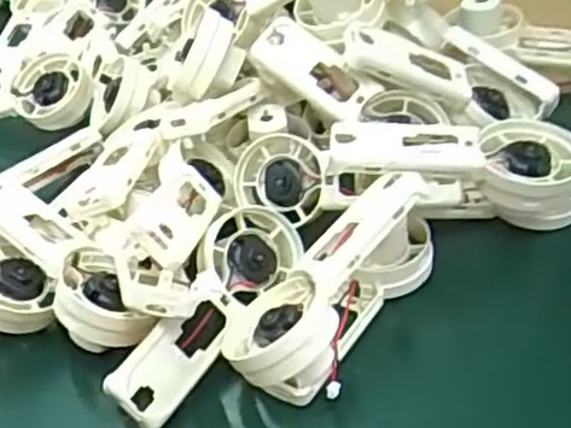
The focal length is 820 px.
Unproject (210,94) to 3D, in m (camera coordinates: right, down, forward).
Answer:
(-0.033, -0.053, 0.365)

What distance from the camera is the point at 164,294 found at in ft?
0.860

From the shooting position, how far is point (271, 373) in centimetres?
26.5

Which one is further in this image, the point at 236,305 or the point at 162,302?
the point at 236,305

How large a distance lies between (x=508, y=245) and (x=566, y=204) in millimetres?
28

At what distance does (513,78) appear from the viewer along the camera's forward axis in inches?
14.60

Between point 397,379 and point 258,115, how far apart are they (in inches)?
5.47

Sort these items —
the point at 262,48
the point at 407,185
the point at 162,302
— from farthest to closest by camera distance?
the point at 262,48 > the point at 407,185 > the point at 162,302

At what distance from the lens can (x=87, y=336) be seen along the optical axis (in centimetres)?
29.0

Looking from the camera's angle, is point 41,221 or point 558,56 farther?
point 558,56

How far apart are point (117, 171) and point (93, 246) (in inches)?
1.24

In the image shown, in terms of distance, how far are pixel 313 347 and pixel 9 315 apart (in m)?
0.117

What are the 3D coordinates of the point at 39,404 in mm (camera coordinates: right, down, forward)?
(-91, 70, 297)

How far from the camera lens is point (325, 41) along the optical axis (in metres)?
0.360

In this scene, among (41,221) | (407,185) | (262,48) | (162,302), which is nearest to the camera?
(162,302)

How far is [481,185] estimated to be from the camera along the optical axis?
12.13 inches

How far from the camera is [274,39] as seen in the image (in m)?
0.362

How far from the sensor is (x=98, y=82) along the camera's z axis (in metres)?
0.439

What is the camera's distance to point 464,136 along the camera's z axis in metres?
0.313

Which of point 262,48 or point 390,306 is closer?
point 390,306

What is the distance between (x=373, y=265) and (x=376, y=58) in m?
0.090

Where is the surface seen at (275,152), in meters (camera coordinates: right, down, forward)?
(-0.004, -0.026, 0.353)
